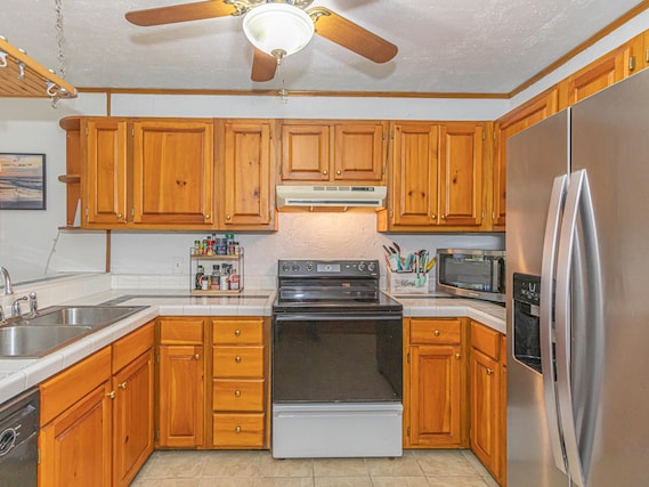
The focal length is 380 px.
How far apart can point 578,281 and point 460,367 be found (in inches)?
54.1

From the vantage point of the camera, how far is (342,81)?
2.68m

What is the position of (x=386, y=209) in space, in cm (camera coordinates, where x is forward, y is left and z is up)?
(266, -42, 24)

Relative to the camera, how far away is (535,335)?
1447 millimetres

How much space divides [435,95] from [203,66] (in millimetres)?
1686

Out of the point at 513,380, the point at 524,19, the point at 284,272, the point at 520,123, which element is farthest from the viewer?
the point at 284,272

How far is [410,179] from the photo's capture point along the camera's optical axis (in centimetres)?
262

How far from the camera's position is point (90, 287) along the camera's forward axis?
101 inches

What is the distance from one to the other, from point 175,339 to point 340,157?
1.55 meters

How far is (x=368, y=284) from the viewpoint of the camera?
2.81 m

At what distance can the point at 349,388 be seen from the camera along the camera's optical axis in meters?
2.22

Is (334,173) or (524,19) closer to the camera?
(524,19)

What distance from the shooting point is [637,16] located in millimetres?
1849

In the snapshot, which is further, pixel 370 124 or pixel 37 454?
pixel 370 124

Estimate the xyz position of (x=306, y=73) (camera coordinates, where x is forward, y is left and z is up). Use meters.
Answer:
(2.55, 0.12, 1.13)

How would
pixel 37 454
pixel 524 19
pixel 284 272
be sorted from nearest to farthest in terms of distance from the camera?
pixel 37 454 < pixel 524 19 < pixel 284 272

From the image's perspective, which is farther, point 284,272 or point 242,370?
point 284,272

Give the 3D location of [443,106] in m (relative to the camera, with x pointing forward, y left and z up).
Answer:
(2.96, -0.90, 1.04)

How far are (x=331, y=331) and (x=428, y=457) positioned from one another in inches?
37.9

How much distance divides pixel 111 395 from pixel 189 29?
73.1 inches

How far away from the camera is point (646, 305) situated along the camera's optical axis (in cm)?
94

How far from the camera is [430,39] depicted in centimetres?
214

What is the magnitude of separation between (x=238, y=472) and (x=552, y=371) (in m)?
1.72
